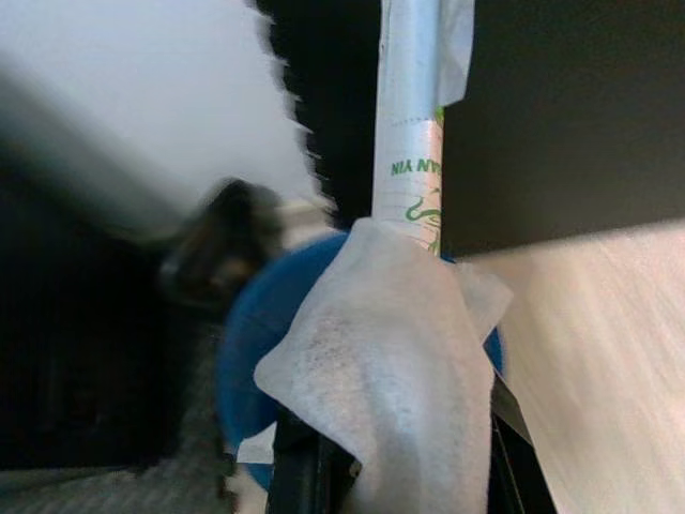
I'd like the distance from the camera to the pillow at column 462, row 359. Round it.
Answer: Pillow not visible
